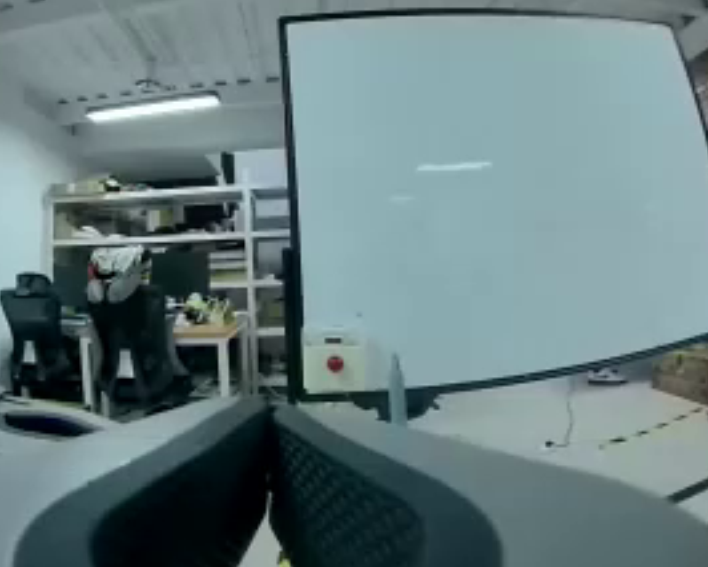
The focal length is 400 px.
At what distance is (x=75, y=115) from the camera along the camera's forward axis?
2955 millimetres

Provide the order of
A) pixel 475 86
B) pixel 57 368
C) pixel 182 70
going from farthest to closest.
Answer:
pixel 182 70 > pixel 57 368 > pixel 475 86

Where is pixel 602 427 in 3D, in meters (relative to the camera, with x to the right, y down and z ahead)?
(1.529, 0.908, 2.370)

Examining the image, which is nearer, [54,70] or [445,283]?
[445,283]

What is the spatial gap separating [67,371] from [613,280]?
301.3cm

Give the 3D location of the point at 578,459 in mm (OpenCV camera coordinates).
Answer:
(1192, 941, 2043)

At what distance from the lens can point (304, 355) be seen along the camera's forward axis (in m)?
0.74

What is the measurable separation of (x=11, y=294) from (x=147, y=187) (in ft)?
5.32

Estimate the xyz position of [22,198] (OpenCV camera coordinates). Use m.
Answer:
(-2.650, -0.596, 2.500)

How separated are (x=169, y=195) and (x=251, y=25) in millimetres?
1669

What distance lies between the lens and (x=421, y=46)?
0.85 metres

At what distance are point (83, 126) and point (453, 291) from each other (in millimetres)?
4008

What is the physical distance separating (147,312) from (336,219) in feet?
5.42

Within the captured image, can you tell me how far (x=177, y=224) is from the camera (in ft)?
11.21

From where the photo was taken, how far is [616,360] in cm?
91.9

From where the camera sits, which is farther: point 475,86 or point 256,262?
point 256,262

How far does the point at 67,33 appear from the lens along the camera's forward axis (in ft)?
6.47

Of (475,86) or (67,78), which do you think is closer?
(475,86)

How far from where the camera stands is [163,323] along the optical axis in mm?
2124

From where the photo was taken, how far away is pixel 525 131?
34.72 inches

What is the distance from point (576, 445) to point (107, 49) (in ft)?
13.25

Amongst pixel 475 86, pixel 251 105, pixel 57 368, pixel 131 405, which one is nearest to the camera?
pixel 475 86

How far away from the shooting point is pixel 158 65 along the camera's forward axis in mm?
2697
